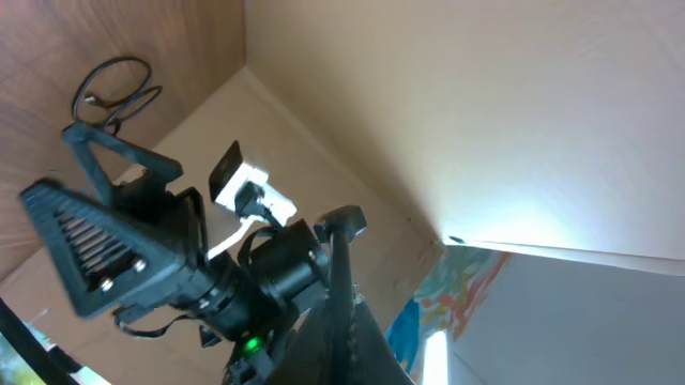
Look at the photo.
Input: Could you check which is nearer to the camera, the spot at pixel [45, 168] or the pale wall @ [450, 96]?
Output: the pale wall @ [450, 96]
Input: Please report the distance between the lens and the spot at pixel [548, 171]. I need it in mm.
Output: 463 mm
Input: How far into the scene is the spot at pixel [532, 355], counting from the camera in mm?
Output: 1408 mm
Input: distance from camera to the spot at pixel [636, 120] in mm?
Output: 328 mm
